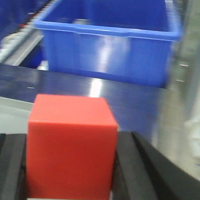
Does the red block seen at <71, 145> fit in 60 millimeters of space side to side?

Yep

